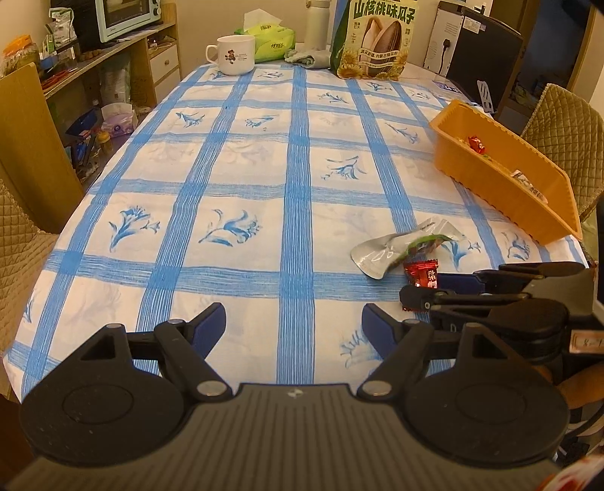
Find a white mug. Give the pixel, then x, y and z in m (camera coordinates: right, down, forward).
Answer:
[236,54], at (-0.124, -0.389, 0.494)

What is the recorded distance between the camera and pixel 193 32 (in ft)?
3.456

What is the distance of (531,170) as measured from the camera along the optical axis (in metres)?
0.378

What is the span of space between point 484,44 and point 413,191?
98.1 centimetres

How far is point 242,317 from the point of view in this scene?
21.7 centimetres

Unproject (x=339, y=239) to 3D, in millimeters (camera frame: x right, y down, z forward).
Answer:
(43, 0, 274)

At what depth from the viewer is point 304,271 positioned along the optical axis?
24.8cm

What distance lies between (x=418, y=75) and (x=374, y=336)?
0.851 meters

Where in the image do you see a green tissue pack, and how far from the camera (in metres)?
(272,32), 0.574 metres

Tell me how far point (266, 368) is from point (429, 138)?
43.8cm

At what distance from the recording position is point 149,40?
909mm

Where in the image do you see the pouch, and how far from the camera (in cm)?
(396, 250), 25.0 cm

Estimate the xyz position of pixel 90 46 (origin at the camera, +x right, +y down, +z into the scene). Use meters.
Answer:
(-0.762, -0.717, 0.648)

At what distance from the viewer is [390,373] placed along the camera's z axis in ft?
0.212

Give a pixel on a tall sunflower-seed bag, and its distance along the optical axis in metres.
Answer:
(373, 38), 0.494 metres

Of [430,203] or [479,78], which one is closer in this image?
[430,203]

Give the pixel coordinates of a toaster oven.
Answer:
(128, 16)

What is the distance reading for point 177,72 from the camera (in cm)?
117.3

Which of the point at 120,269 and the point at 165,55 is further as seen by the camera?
the point at 165,55

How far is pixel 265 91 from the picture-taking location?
48.1cm

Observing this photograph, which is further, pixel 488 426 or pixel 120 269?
pixel 120 269

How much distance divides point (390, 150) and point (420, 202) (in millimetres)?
109
